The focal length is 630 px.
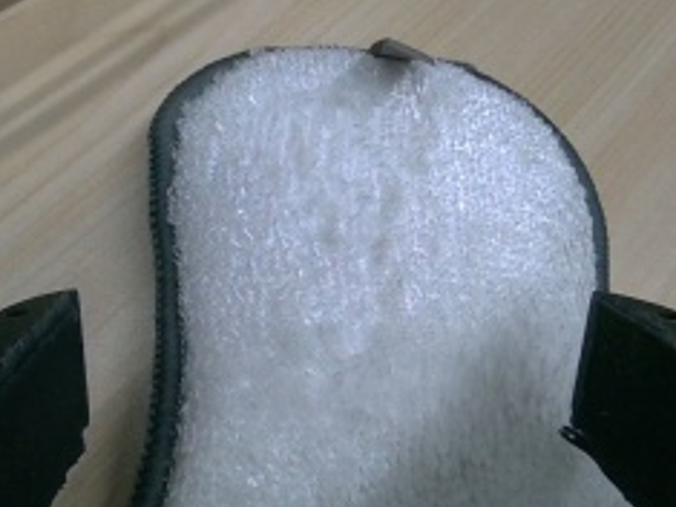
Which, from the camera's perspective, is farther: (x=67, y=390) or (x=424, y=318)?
(x=424, y=318)

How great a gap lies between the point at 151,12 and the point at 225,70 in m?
0.030

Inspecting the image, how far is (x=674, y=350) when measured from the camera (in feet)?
0.262

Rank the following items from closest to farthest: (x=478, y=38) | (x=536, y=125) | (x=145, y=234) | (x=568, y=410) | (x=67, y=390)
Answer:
(x=67, y=390) < (x=568, y=410) < (x=145, y=234) < (x=536, y=125) < (x=478, y=38)

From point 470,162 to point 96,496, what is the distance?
10.2 cm

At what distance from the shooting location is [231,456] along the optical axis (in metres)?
0.102

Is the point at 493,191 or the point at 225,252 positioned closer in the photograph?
the point at 225,252

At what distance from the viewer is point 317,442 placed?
0.106m

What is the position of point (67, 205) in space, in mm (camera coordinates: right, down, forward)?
(-57, -10, 126)

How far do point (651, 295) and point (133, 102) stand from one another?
127 mm

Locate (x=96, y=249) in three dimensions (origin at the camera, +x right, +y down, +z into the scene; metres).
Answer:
(-0.049, -0.001, 0.124)

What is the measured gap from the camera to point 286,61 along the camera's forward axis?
5.76 inches

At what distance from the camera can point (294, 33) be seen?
0.534ft

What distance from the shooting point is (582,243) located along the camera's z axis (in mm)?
140

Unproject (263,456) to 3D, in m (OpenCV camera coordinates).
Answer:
(-0.013, 0.034, 0.103)

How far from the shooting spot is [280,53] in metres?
0.150

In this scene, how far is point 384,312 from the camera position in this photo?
121mm

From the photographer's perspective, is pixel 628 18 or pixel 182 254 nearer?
pixel 182 254

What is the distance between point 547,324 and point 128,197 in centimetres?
8.9

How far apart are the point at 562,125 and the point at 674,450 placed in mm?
107

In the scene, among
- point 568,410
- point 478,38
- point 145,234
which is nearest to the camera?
point 568,410

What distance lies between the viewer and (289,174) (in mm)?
131

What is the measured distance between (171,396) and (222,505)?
0.068 ft
